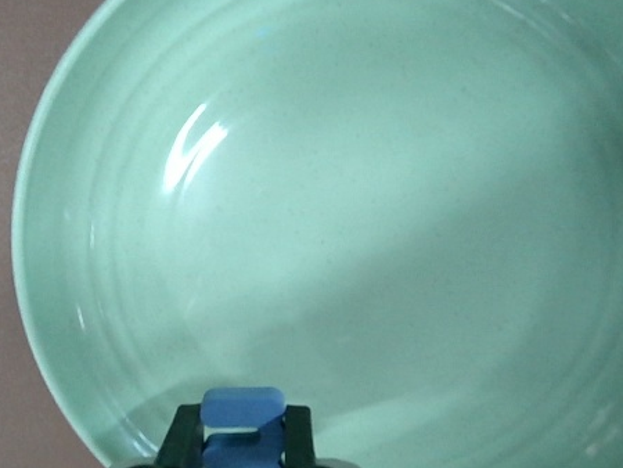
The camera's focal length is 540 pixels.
Between the three-pronged blue letter at (240, 453) and point (458, 247), the more distant from the lens is point (458, 247).
Between point (521, 310) and point (155, 51), the more distant from the lens is point (521, 310).
Taking depth into account, the green plate at (105, 123) and the three-pronged blue letter at (240, 453) are 10.2 centimeters apart.
From where the picture was taken, the green plate at (105, 123) is about 15.5 centimeters away.
Measured in 3D, the distance from point (521, 310) to point (458, 7) is 9.4 centimeters.
The image puts point (223, 85) at a depth of 15.9 centimeters.
A straight line from point (155, 51) to point (100, 92) would be 1.9 centimeters long.
From the lens, point (100, 92) is about 14.8 centimeters away.
